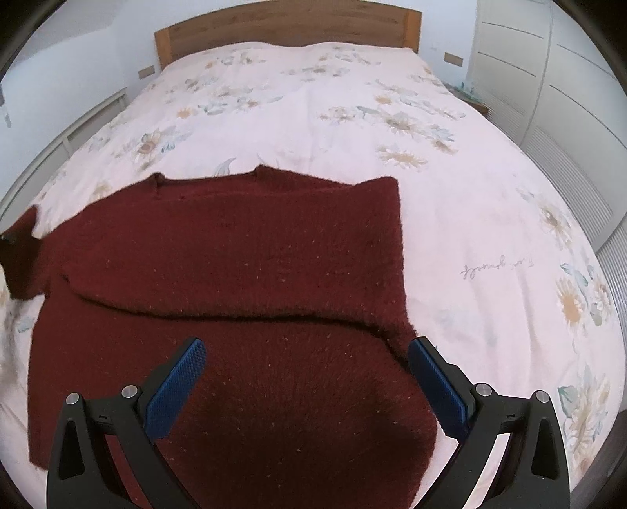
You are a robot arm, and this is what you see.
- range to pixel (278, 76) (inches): 28.9
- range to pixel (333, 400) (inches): 6.2
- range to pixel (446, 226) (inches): 10.1
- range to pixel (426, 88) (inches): 27.5
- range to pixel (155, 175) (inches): 11.8
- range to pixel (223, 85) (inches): 27.0
